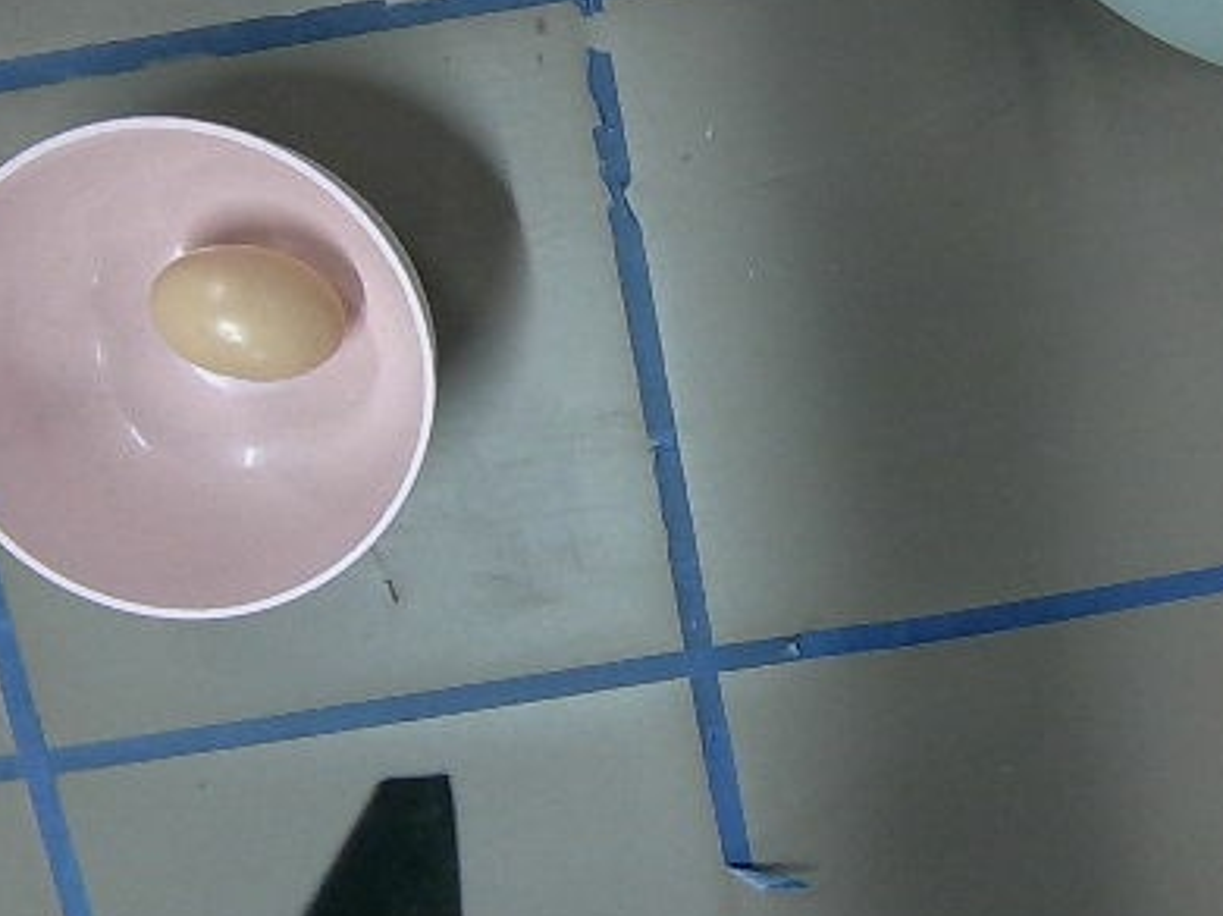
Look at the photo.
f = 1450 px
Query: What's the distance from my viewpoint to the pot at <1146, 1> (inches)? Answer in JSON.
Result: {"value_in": 14.9}
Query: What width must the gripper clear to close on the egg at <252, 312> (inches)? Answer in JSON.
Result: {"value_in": 2.4}
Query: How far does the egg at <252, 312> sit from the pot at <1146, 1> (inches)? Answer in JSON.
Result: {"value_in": 11.1}
